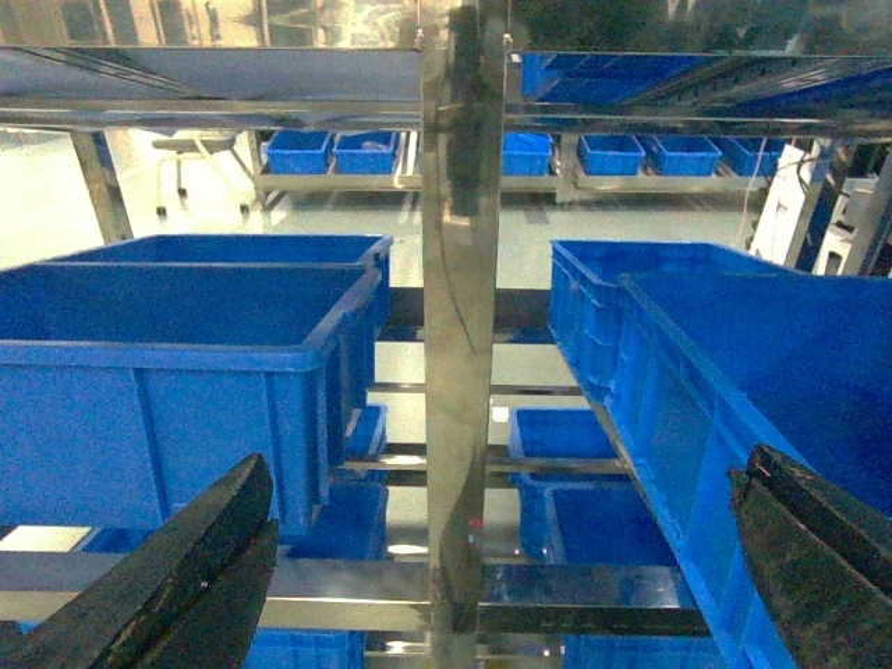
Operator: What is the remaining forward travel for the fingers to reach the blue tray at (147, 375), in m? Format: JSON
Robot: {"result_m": 0.279}
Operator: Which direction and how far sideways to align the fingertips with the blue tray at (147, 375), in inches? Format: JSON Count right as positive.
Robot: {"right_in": -9.5}
